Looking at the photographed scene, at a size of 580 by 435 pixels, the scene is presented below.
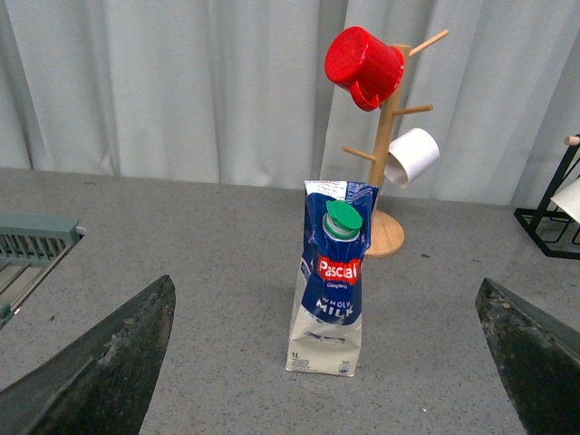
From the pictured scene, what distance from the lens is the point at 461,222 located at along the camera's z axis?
661 millimetres

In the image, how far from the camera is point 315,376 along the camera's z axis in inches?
15.10

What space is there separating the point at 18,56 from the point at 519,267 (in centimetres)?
90.4

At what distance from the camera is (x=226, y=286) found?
48.7cm

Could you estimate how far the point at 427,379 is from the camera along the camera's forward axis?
0.390 metres

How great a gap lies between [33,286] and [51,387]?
505mm

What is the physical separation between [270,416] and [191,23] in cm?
56.8

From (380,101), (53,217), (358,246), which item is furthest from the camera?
(53,217)

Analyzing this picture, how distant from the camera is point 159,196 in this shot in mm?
671

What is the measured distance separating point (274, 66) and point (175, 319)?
0.424m

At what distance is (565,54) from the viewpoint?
56.6 centimetres

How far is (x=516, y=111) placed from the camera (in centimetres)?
61.3

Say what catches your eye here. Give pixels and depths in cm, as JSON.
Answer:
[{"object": "curtain", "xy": [182, 91], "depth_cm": 63.0}]

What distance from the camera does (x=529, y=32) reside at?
1.809ft

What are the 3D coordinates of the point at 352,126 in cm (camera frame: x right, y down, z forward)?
(11.1, -16.9, 63.2)

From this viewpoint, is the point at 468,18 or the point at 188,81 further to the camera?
the point at 188,81

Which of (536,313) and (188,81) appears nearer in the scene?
(536,313)

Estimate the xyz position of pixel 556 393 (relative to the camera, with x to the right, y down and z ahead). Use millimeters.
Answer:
(55, 35, 74)
